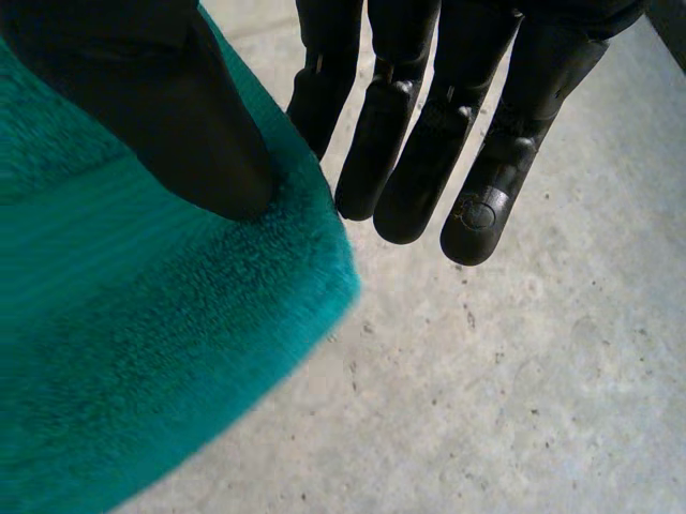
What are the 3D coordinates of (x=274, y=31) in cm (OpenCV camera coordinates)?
(-10.0, -34.6, 65.3)

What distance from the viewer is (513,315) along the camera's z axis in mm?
664

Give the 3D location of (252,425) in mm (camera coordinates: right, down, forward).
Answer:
(-102, 203, 496)

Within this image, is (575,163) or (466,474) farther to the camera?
(575,163)

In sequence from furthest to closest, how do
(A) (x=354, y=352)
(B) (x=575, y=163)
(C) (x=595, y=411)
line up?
(B) (x=575, y=163), (C) (x=595, y=411), (A) (x=354, y=352)

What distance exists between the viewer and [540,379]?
0.648 meters

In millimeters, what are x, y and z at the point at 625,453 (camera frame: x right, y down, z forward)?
(452, 317, 661)

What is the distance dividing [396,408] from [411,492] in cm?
10.4

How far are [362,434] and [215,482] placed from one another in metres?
0.183

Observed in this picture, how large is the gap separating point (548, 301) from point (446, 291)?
0.636 ft

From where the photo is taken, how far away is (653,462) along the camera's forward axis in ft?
2.206

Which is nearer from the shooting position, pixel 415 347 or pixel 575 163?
pixel 415 347

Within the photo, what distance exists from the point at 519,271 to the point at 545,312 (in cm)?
7.8

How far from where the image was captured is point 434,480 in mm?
551

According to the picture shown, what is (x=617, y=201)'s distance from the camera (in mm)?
811

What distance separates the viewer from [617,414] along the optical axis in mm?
676

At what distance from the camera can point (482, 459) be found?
58.1 centimetres

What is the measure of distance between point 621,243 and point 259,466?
73.6 centimetres

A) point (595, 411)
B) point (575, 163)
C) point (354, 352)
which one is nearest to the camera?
point (354, 352)

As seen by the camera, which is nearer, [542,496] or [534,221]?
[542,496]

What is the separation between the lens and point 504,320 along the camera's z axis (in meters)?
0.655

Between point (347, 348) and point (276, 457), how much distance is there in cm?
15.8

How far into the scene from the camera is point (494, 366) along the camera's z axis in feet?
2.055
